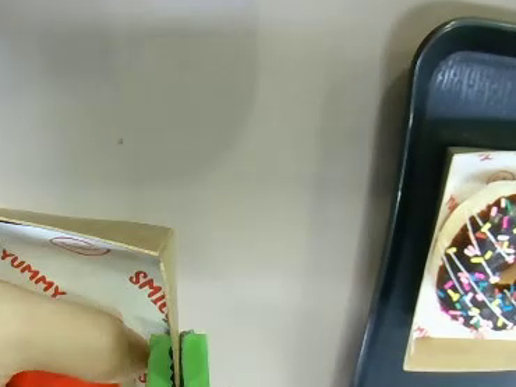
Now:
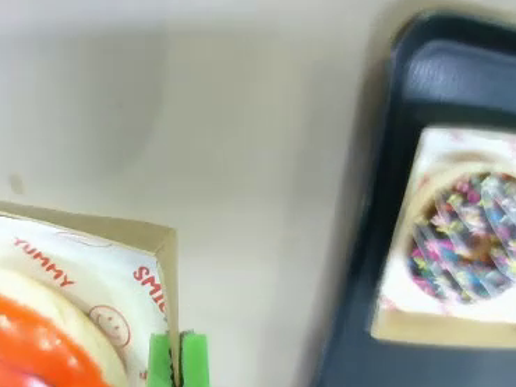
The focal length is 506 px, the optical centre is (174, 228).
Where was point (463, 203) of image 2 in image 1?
[498, 230]
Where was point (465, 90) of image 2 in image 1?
[492, 103]
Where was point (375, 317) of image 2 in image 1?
[408, 347]
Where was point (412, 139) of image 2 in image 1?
[438, 159]
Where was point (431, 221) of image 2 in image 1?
[465, 252]
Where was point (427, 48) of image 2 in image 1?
[451, 60]
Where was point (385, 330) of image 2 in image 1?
[418, 361]
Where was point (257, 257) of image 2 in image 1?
[279, 291]
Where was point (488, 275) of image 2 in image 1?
out of view
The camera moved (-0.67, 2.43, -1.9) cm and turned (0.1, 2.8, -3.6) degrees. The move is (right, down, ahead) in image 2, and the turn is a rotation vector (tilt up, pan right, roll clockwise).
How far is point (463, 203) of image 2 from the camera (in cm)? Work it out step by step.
Same point in image 1: (498, 230)
Lens distortion: too large to triangulate
Depth ≈ 24.3 cm
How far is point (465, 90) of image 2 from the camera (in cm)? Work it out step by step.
Same point in image 1: (492, 103)
Lens distortion: too large to triangulate
Depth ≈ 24.7 cm
